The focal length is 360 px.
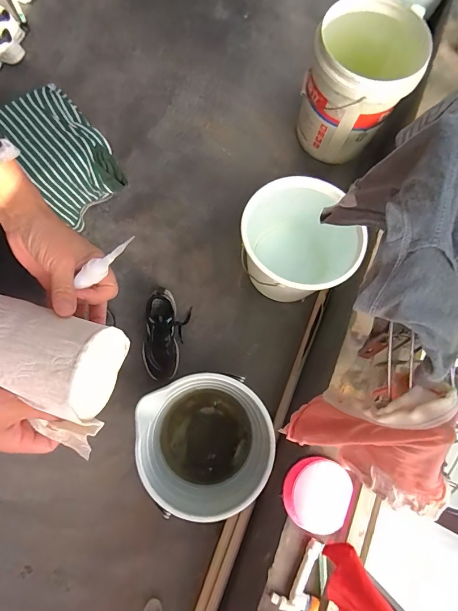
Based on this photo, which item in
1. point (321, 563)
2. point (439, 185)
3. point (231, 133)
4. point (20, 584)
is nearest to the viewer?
point (439, 185)

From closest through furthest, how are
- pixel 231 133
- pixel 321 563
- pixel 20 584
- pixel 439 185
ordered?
pixel 439 185, pixel 321 563, pixel 20 584, pixel 231 133

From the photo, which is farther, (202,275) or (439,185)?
(202,275)

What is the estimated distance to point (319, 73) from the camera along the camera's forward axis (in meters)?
0.967

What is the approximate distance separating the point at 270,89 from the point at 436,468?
53.22 inches

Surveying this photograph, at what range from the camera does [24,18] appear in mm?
1210

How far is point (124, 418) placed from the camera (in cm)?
100.4

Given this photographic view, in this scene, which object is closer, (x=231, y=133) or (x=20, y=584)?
(x=20, y=584)

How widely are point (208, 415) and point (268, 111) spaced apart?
1.024 meters

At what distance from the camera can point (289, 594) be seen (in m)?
0.690

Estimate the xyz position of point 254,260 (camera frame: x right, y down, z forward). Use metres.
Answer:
(0.062, -0.109, 0.882)

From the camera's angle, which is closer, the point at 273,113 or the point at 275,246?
the point at 275,246

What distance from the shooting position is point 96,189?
1.029 metres

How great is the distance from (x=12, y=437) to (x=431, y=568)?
0.577 metres

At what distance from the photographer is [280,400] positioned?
1.037 meters

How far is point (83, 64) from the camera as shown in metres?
1.226

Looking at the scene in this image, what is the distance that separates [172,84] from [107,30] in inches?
11.38

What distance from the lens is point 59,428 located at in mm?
366

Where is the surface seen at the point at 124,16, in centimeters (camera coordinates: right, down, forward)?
(-37.9, -104.9, 132.4)

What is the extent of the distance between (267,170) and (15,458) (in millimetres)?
1109

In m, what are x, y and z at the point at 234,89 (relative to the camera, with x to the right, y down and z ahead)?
(0.021, -0.761, 1.286)

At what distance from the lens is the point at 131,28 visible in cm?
131.2

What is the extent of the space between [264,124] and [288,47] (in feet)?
1.089
